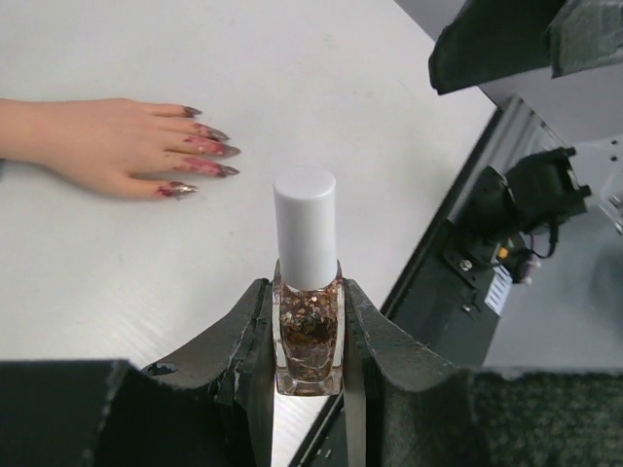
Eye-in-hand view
Q: From where this photo was taken, how far away is the polish bottle located at (310,336)?
A: 0.116 m
Q: Work out whether the white cap located at (305,229) or the spot at pixel (622,367) is the more distant one.
A: the spot at pixel (622,367)
Q: Which is the far one, the nails located at (231,151) or the spot at pixel (408,64)?
A: the spot at pixel (408,64)
Q: Depth of the spot at pixel (234,238) from the viewer?
A: 0.417 m
Q: quick check: the spot at pixel (516,334) or the spot at pixel (73,287) closer to cam?
A: the spot at pixel (73,287)
Q: For this image, determine the depth of the spot at pixel (485,323).
A: 0.522 m
